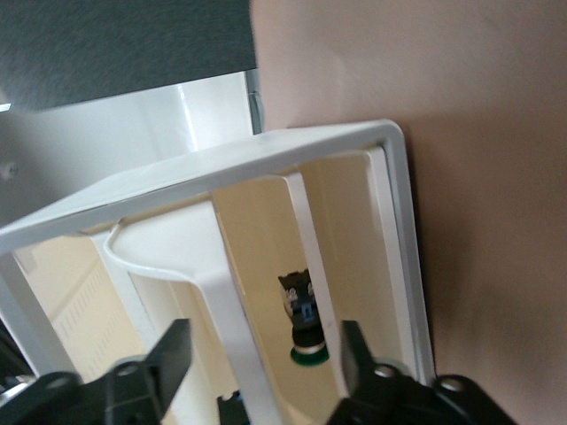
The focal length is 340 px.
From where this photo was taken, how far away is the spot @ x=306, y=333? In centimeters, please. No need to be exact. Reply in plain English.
30 cm from the camera.

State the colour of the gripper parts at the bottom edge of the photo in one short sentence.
The gripper parts are black.

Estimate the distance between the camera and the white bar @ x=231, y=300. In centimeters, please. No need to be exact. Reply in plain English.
It's 18 cm away.

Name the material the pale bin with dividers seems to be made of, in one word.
Plastic

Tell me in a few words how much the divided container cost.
Can't tell its price from the photo.

